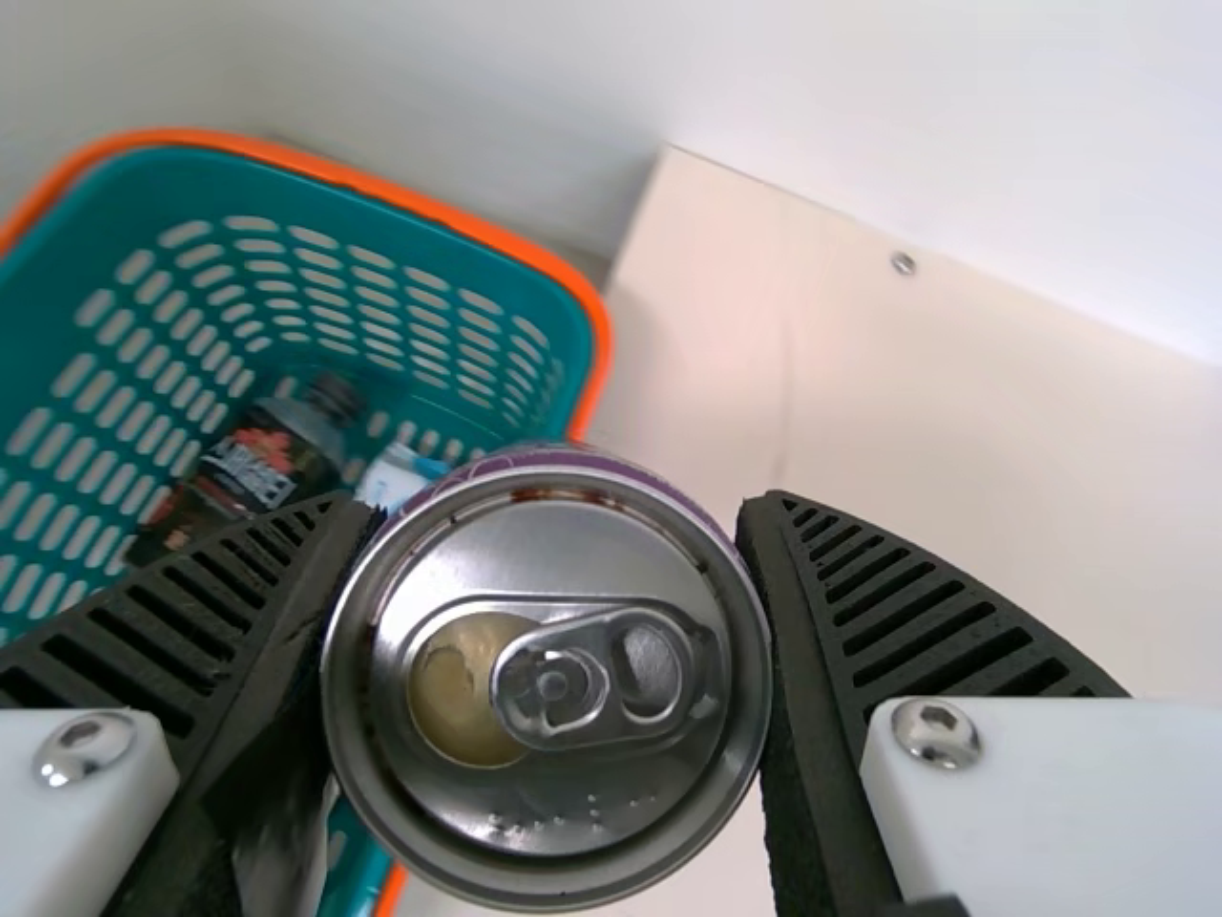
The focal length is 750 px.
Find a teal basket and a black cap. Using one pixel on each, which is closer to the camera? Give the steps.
Teal basket: at (193, 277), depth ≈ 42.3 cm
Black cap: at (333, 392), depth ≈ 47.5 cm
Comparison: 42.3 < 47.5
Closer: teal basket
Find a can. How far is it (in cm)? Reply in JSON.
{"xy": [548, 660], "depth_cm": 9.3}
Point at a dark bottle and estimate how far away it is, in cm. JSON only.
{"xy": [277, 457], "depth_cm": 44.2}
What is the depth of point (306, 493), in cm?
45.8
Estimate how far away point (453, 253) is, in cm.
39.6
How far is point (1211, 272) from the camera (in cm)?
42.9
